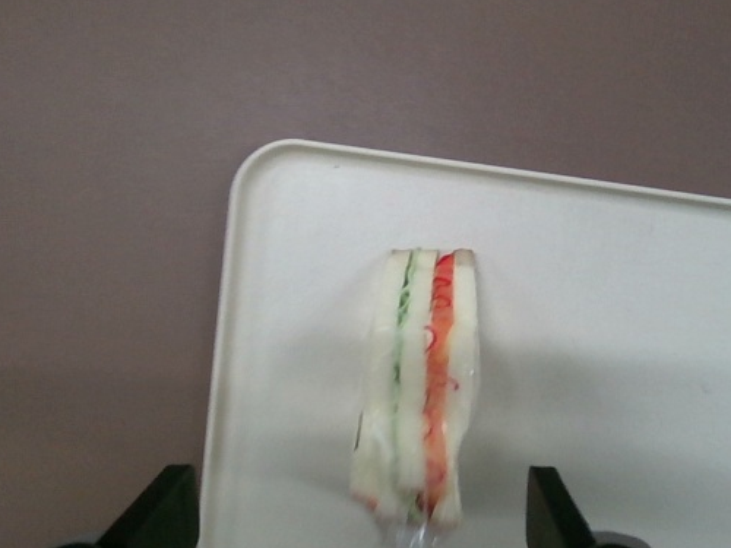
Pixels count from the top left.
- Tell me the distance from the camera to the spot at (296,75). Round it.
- about 13 inches
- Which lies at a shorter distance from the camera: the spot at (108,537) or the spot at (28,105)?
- the spot at (108,537)
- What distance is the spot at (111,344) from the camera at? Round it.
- about 14 inches
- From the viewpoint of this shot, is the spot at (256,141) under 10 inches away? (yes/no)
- no
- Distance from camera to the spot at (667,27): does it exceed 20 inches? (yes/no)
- no
